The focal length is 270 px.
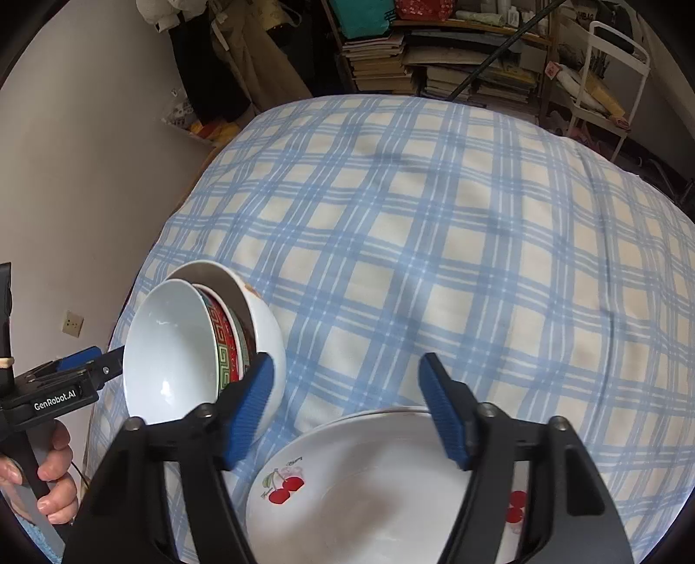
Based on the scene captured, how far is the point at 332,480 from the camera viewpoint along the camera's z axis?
13.9 cm

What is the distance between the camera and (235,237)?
242 millimetres

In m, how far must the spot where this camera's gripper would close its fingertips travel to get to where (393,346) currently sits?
0.05

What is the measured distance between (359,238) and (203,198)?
238mm

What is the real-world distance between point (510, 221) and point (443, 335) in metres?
0.11

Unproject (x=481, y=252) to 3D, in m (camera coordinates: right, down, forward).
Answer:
(0.096, -0.025, 0.174)

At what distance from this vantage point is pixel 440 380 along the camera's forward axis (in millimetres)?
90

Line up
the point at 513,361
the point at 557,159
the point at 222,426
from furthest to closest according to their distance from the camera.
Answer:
the point at 557,159 > the point at 513,361 > the point at 222,426

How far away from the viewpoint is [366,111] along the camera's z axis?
28.0 centimetres

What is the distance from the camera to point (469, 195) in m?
0.20

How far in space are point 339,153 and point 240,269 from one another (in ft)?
0.52

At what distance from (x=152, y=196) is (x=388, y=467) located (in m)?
1.15

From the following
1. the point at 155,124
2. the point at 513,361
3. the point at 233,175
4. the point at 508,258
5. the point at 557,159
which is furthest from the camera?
the point at 155,124

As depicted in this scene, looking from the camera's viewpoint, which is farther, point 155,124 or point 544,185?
point 155,124

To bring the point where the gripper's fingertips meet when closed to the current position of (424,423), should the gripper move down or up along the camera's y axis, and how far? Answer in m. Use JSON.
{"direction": "down", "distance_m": 0.032}

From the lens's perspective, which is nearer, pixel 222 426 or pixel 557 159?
pixel 222 426

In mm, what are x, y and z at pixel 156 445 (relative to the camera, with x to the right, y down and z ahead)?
(-58, 49, 56)

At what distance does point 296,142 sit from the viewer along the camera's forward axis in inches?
11.22

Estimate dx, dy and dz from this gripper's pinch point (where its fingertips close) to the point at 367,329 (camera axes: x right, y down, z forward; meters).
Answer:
(0.013, -0.008, 0.050)

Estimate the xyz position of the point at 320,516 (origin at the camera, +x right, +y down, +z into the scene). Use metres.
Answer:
(-0.018, 0.155, 0.132)

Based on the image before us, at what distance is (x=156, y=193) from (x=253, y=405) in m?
1.12

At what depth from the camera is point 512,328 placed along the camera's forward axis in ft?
0.49

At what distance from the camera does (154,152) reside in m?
0.73

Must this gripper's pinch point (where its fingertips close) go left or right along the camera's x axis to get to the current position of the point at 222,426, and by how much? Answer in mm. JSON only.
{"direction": "left", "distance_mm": 39}

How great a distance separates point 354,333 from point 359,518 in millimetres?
132

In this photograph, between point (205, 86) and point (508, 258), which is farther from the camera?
point (205, 86)

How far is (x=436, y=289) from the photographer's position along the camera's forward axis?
17.4cm
